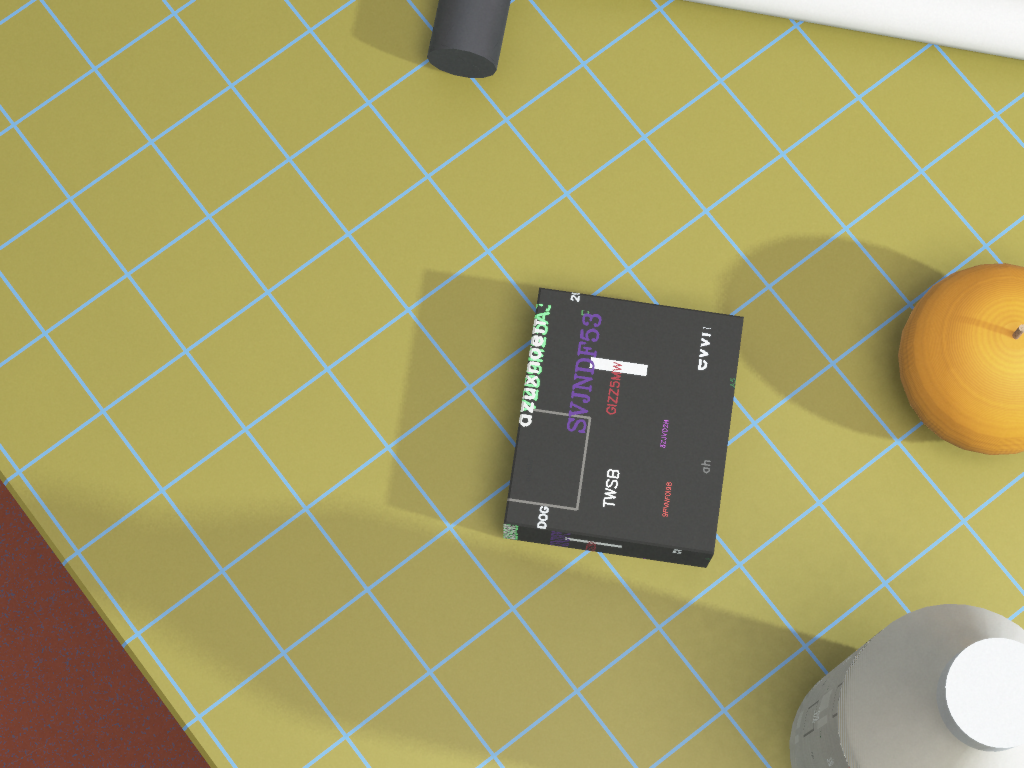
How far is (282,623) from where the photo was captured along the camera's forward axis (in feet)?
2.634

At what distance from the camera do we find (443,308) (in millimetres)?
832

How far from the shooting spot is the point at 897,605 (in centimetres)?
80.6

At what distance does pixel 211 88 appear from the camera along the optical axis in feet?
2.798

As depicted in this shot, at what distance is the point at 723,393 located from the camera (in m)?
0.793

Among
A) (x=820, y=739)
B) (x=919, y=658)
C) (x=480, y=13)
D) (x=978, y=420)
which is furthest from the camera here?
(x=480, y=13)

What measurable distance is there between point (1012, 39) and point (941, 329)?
0.134 metres

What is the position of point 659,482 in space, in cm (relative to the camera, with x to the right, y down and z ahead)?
(5.2, 3.5, 78.5)

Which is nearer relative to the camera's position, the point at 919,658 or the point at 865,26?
the point at 919,658

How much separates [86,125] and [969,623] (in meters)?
0.394

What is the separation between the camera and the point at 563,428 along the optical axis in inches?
31.09

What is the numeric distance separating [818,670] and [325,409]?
0.669 ft

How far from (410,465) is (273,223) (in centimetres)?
10.7

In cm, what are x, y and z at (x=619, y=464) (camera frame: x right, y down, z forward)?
(3.8, 2.9, 78.7)

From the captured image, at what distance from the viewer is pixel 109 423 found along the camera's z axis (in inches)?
32.30

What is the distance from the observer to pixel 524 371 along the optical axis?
826 mm

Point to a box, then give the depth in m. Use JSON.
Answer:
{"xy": [624, 428], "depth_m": 0.790}

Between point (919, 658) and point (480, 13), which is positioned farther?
point (480, 13)
